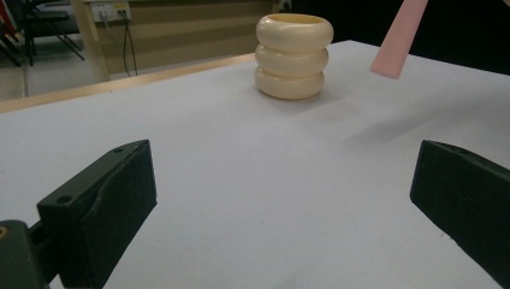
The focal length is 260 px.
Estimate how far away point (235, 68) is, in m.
0.474
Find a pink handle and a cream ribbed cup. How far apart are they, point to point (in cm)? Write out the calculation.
Pink handle: pixel (386, 66), depth ≈ 26.6 cm
Cream ribbed cup: pixel (295, 35), depth ≈ 31.6 cm
Difference in the image plane ≈ 10.1 cm
Depth difference = 31.6 - 26.6 = 5.0 cm
Total distance = √(difference in the image plane² + depth difference²) = √(10.1² + 5.0²) = 11.3 cm
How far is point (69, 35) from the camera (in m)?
2.955
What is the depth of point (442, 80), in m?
0.454
